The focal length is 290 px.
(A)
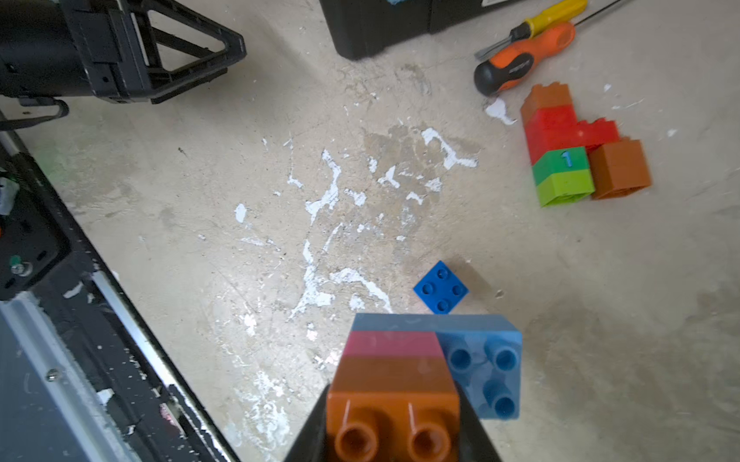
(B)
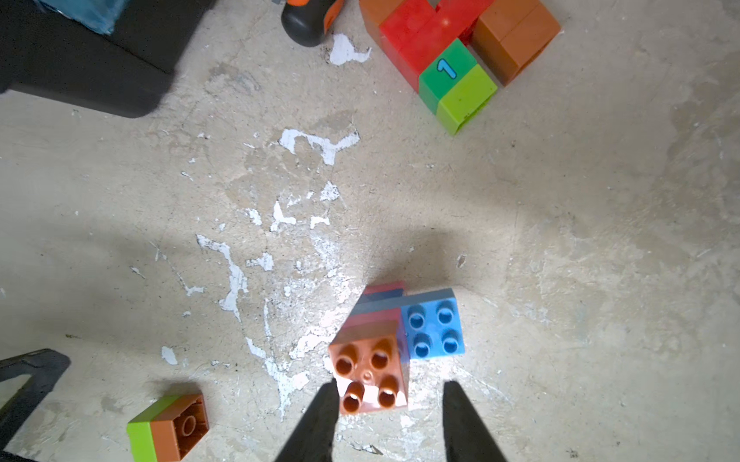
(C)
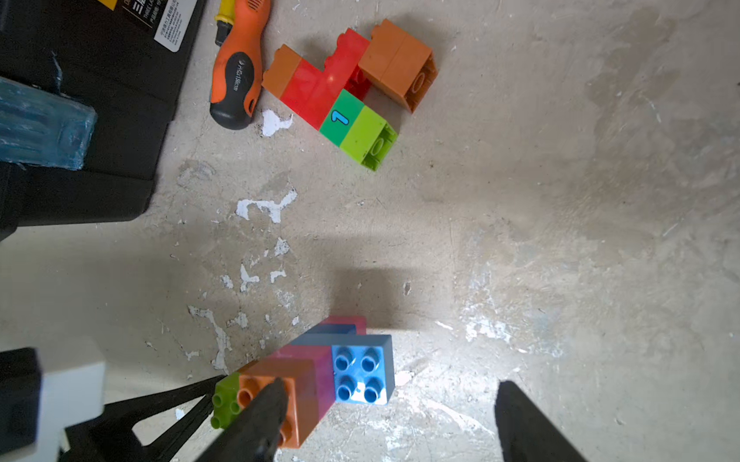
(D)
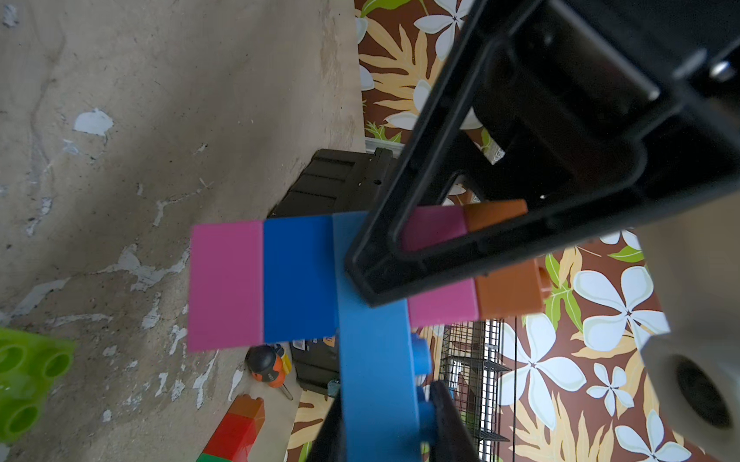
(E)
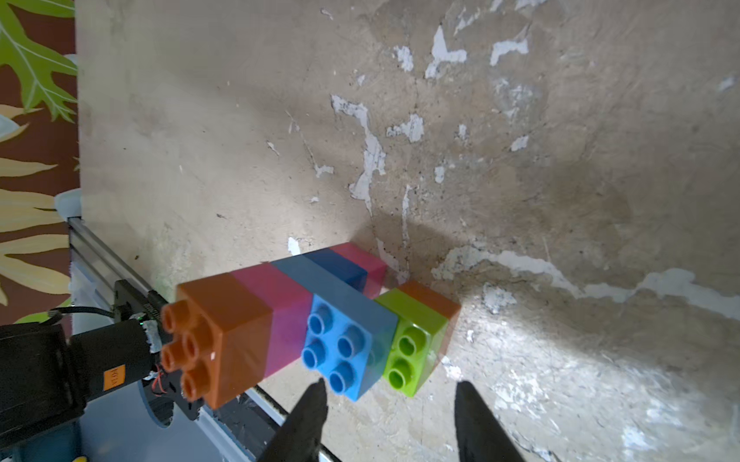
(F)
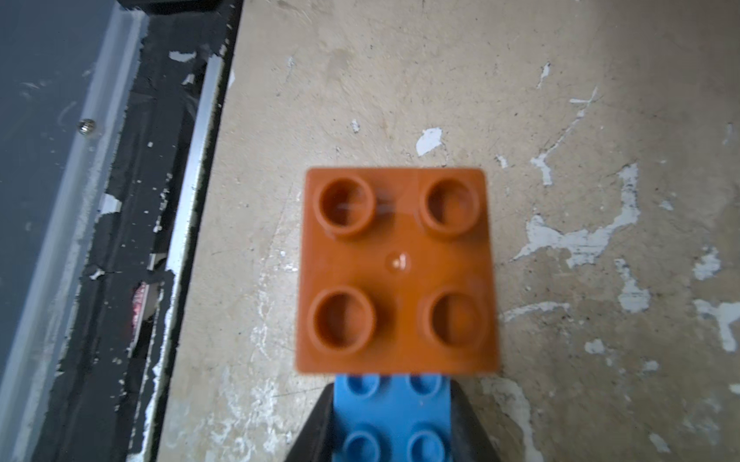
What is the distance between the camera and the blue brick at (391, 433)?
~7.5 cm.

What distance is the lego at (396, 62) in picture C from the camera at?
~18.5 cm.

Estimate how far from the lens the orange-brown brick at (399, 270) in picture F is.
~6.4 cm.

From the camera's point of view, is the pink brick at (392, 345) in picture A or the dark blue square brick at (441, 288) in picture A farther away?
The dark blue square brick.

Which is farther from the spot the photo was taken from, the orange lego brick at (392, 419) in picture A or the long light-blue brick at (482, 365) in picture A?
The long light-blue brick.

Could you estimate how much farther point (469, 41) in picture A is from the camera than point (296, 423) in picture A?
~5.2 cm.

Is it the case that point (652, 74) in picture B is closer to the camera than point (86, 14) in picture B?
No.

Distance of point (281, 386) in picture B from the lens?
~24.8 cm.

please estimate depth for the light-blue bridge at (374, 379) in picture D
~7.5 cm.

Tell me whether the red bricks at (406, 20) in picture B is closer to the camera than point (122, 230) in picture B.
Yes.

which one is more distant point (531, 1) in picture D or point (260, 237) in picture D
Point (260, 237) in picture D.

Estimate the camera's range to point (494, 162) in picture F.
~15.0 cm.

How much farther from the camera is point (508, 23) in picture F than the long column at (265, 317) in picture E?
5.5 cm.

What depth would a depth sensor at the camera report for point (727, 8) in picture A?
~28.5 cm.

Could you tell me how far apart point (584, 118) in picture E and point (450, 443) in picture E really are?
~16.7 cm.

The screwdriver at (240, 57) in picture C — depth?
~22.9 cm.

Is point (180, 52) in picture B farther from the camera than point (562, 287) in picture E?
Yes.

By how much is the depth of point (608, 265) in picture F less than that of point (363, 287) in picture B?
10.1 cm.

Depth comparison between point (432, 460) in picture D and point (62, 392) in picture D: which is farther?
Point (62, 392) in picture D.

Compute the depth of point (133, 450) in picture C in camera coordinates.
~20.9 cm.

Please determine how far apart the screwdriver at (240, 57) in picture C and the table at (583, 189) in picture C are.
~25.8 cm.

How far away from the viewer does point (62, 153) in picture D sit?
~14.2 cm.

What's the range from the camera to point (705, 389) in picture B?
~19.7 cm.

